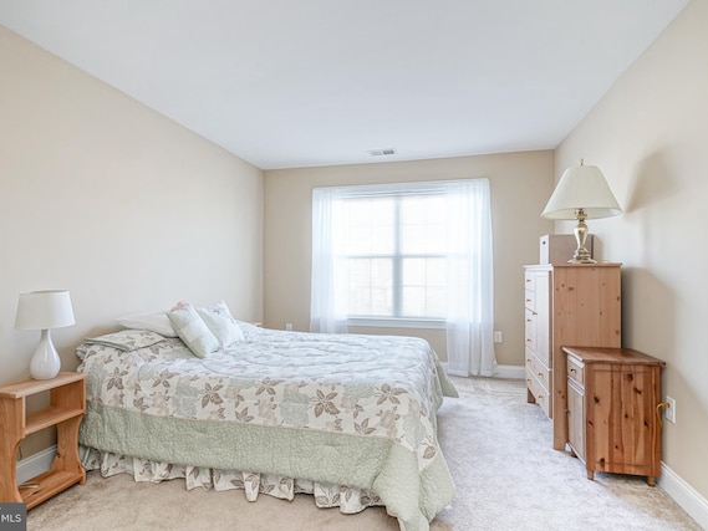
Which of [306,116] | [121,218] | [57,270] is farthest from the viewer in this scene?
[306,116]

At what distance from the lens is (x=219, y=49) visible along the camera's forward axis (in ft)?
7.24

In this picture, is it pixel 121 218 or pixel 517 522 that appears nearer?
pixel 517 522

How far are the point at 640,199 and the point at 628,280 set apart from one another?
52cm

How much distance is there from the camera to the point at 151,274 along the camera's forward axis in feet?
9.81

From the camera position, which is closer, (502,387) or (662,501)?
(662,501)

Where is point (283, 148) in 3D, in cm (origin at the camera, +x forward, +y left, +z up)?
(407, 77, 126)

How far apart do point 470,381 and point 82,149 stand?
13.1 ft

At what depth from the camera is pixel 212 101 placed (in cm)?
289

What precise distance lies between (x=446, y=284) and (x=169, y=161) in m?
3.12

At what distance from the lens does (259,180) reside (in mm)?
4858

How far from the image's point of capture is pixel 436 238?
4541 mm

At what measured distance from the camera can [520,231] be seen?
14.1 ft

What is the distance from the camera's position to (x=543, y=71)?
255 cm

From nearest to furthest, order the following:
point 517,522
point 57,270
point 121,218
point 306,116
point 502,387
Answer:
point 517,522 → point 57,270 → point 121,218 → point 306,116 → point 502,387

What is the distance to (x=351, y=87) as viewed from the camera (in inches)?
107

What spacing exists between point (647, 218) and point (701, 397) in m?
1.03

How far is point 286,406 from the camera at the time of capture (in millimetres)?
1960

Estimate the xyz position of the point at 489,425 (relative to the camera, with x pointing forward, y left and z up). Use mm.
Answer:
(2953, -1027, -1223)

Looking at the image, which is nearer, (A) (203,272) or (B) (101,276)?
(B) (101,276)

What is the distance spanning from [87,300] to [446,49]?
2.73m

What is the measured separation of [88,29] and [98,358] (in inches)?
72.7

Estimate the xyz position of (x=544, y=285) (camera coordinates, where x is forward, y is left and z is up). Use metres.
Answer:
(2.78, -1.35, -0.14)
